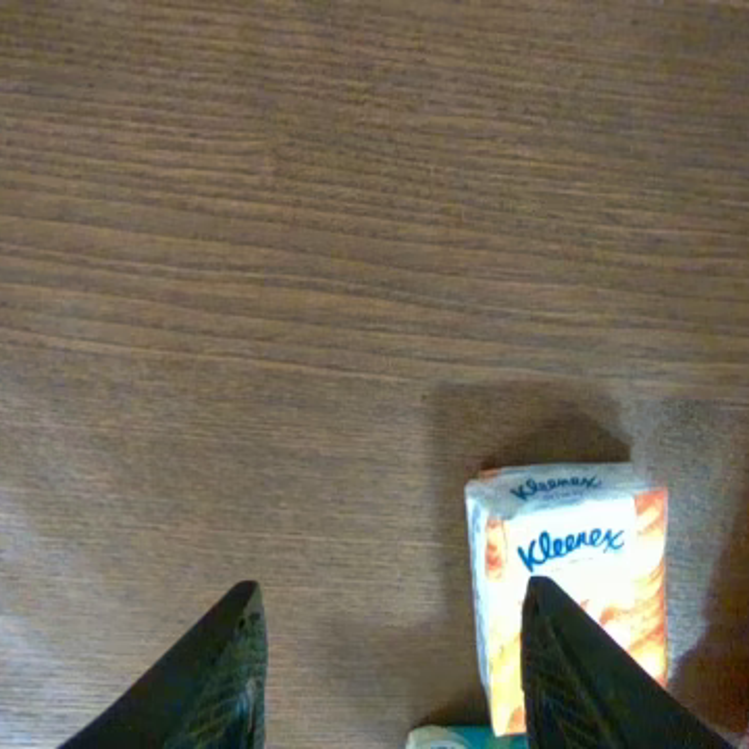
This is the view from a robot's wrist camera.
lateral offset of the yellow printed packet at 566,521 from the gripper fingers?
Roughly 4.5cm right for the yellow printed packet at 566,521.
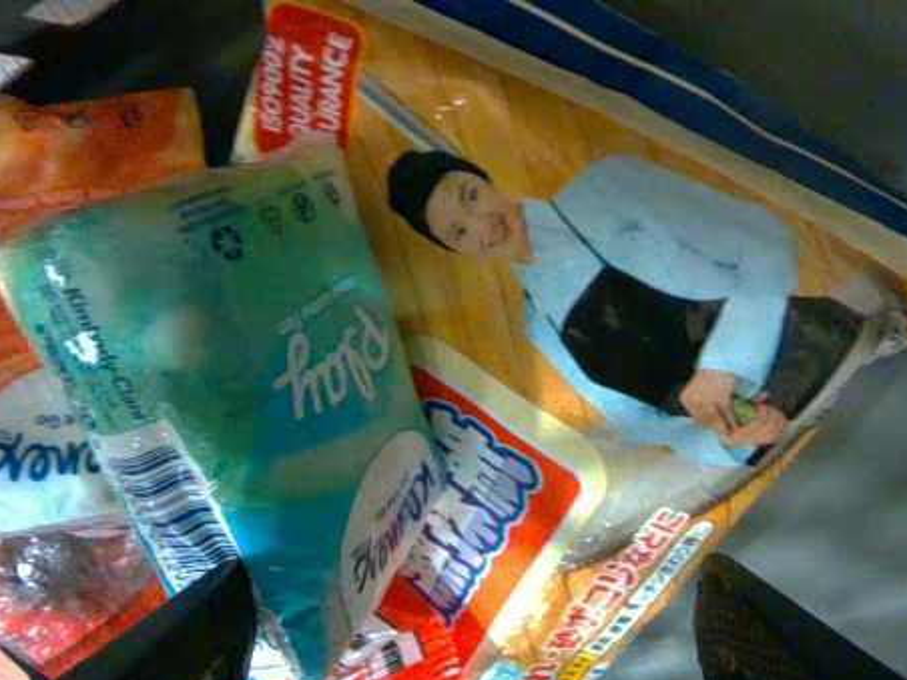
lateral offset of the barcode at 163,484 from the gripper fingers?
Roughly 4.1cm left for the barcode at 163,484.
